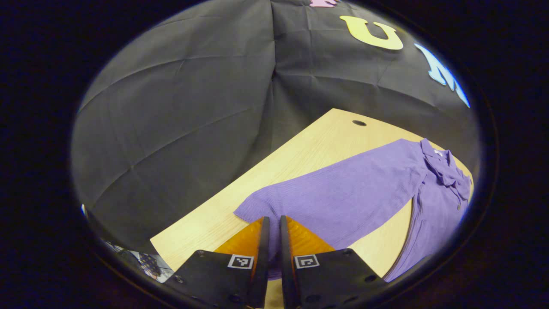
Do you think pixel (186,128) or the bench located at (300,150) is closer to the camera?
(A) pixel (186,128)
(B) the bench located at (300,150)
B
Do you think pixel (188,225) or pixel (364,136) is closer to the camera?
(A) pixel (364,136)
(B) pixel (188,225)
B
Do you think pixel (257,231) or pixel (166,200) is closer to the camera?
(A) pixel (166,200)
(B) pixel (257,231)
B
